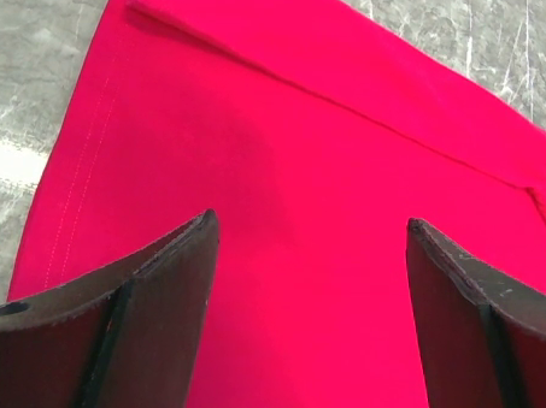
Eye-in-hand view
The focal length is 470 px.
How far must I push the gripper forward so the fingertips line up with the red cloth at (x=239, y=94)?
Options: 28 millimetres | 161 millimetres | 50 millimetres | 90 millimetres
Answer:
161 millimetres
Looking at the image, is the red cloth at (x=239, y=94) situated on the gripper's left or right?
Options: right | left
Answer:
left
